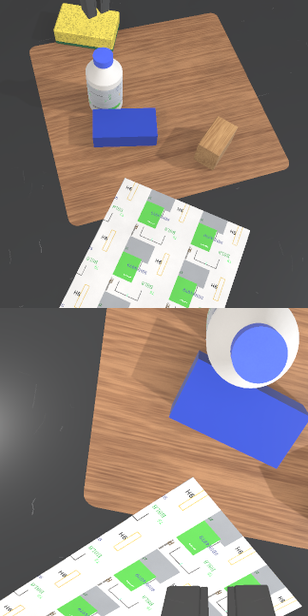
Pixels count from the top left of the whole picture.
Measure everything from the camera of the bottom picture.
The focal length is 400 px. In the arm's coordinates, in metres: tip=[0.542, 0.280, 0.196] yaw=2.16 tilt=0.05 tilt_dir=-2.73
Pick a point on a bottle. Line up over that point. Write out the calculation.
Bottle: pixel (251, 344)
Going straight down, the gripper lands at: (211, 382)
Gap right in the picture ≈ 0.021 m
Gap up in the picture ≈ 0.045 m
Picture right, in the arm's axes = (cos(yaw), sin(yaw)) = (cos(2.16), sin(2.16)) = (-0.556, 0.831)
Picture up, in the arm's axes = (-sin(yaw), cos(yaw)) = (-0.831, -0.556)
Move = gap right × picture right + gap up × picture up = 0.021 × (-0.556, 0.831) + 0.045 × (-0.831, -0.556) = (-0.049, -0.008) m
New position = tip + move = (0.542, 0.280) + (-0.049, -0.008) = (0.493, 0.272) m
Length of the move = √((-0.049)² + (-0.008)²) = 0.050 m
Already lined up (within 0.02 m)? 0.050 ≥ 0.02, so no
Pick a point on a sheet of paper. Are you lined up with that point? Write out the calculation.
Sheet of paper: pixel (150, 564)
Going straight down, the gripper lands at: (211, 382)
Gap right in the picture ≈ -0.068 m
Gap up in the picture ≈ -0.207 m
Picture right, in the arm's axes = (cos(yaw), sin(yaw)) = (cos(2.16), sin(2.16)) = (-0.556, 0.831)
Picture up, in the arm's axes = (-sin(yaw), cos(yaw)) = (-0.831, -0.556)
Move = gap right × picture right + gap up × picture up = -0.068 × (-0.556, 0.831) + (-0.207) × (-0.831, -0.556) = (0.210, 0.059) m
New position = tip + move = (0.542, 0.280) + (0.210, 0.059) = (0.752, 0.339) m
Length of the move = √(0.210² + 0.059²) = 0.218 m
Lined up (within 0.02 m)? 0.218 ≥ 0.02, so no
